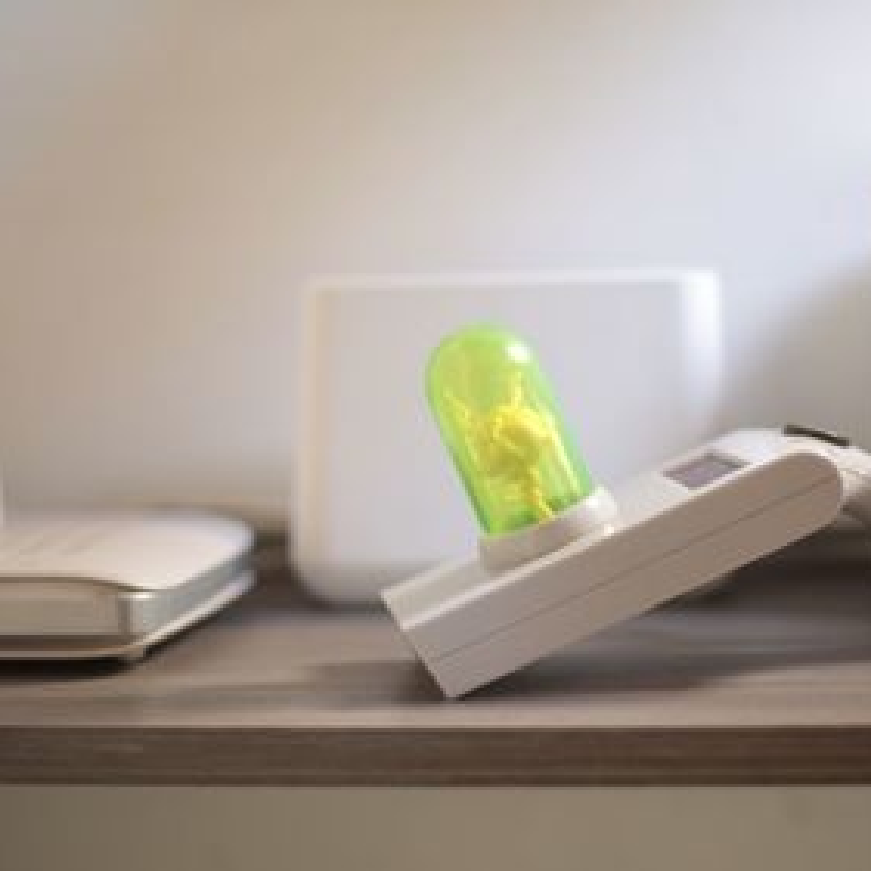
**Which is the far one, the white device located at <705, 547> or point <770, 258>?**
point <770, 258>

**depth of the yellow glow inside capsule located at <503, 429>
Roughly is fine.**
40 in

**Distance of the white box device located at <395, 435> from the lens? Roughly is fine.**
43 in

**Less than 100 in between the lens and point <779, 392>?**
yes

